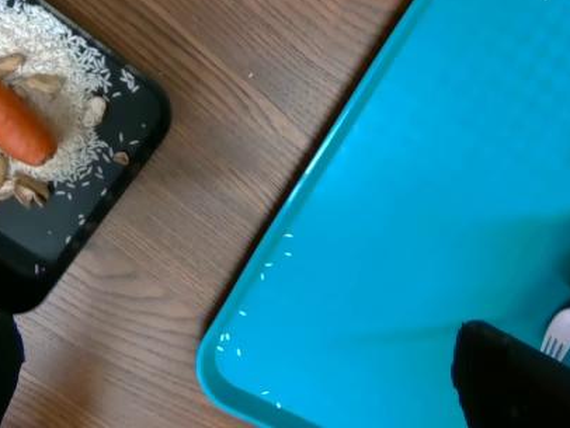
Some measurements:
Seen from the wrist camera, the teal tray @ (438,230) is offset from the fingertips by 6.1 inches right.
For the fingers to line up with the black tray @ (2,254), the hand should shift 6.8 inches left.
The gap between the jaw tips and the carrot @ (7,119) is about 9.5 inches.
